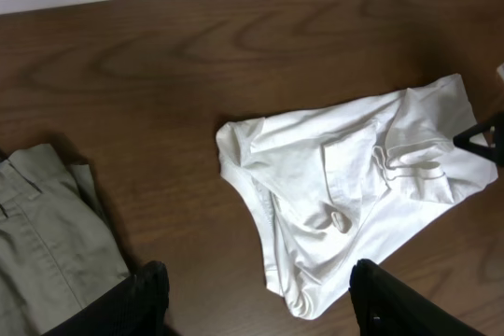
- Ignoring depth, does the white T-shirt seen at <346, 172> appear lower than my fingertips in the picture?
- no
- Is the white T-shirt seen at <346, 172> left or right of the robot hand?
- right
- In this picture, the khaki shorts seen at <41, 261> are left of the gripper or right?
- left
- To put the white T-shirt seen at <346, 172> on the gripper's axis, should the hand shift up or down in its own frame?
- down
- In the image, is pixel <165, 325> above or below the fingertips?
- below
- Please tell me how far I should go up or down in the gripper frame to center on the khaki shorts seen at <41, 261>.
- down: 119 mm
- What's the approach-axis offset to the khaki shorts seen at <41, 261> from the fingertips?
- 131 mm
